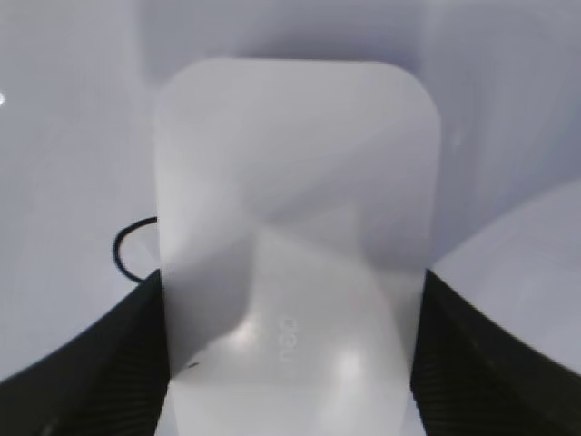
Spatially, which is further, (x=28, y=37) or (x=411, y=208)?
(x=28, y=37)

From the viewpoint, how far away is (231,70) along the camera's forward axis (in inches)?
3.70

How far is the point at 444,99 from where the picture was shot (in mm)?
123

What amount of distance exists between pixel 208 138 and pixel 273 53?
1.46 inches

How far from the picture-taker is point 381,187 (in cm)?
9.9

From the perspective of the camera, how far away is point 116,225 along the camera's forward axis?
0.139m

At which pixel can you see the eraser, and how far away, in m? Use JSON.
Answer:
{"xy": [295, 236], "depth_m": 0.102}

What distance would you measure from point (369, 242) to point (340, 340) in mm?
26

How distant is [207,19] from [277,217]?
5.7 centimetres

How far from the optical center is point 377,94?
9.4 centimetres

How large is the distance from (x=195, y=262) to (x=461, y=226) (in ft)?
0.265

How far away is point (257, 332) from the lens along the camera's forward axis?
10.9cm

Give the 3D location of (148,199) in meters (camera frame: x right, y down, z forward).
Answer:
(-0.044, -0.001, 0.135)

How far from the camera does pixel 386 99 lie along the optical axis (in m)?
0.094

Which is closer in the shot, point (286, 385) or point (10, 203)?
point (286, 385)

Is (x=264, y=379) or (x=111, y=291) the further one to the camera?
(x=111, y=291)

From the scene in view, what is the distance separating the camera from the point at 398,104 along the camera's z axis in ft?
0.310

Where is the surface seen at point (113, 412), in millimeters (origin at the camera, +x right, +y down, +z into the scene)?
(-30, 36, 76)
